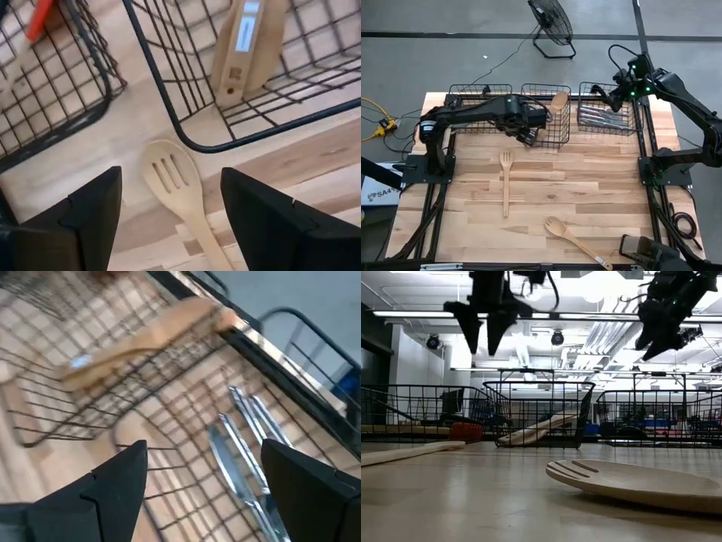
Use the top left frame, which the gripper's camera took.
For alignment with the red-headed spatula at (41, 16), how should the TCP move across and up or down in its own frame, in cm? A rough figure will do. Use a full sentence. To line the gripper up with the red-headed spatula at (41, 16), it should move 13 centimetres left and 9 centimetres up.
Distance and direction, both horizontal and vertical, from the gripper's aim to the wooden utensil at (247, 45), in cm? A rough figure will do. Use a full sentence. The gripper is lined up with the wooden utensil at (247, 45) once it moves 8 centimetres right and 6 centimetres up.
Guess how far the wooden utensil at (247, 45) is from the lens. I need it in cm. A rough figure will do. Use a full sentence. From the viewpoint of this photo, the wooden utensil at (247, 45) is 23 centimetres away.
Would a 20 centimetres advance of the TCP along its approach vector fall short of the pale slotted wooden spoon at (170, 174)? No.
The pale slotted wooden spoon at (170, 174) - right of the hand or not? Yes.
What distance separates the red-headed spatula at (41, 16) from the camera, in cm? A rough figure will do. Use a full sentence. The estimated depth of the red-headed spatula at (41, 16) from the camera is 26 centimetres.
